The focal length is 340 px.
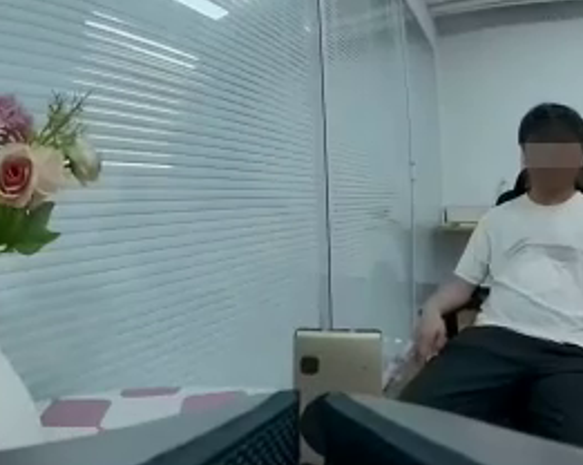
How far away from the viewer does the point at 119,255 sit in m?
0.53

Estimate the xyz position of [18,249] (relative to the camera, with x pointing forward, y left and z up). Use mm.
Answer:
(221, 209, -14)

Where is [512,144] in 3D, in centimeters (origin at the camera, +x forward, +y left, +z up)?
(250.1, -188.9, 75.4)

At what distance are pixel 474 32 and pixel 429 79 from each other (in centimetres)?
74.4

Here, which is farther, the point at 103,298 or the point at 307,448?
the point at 103,298

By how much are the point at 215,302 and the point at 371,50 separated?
4.407 ft

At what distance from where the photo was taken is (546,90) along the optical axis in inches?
89.78

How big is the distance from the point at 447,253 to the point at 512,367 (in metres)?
2.37

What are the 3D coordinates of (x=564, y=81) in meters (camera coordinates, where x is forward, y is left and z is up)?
(2.183, -2.270, 1.262)

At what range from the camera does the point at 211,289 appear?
0.71m

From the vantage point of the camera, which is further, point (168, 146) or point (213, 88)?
point (213, 88)

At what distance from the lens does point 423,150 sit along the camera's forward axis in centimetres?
225.2

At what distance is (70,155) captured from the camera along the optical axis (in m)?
0.24

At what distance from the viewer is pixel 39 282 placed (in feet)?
1.39

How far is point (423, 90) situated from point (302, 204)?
188.2 centimetres

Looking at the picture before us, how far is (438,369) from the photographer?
76.4cm

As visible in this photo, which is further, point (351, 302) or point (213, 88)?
point (351, 302)

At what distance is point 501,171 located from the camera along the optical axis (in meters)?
2.58

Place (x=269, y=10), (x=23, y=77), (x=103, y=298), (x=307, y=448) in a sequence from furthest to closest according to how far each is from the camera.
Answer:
(x=269, y=10), (x=103, y=298), (x=23, y=77), (x=307, y=448)

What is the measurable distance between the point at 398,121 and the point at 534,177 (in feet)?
3.31

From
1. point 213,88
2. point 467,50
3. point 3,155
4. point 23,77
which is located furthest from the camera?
point 467,50

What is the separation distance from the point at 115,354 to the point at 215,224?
0.32 metres

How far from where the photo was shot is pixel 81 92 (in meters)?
0.46
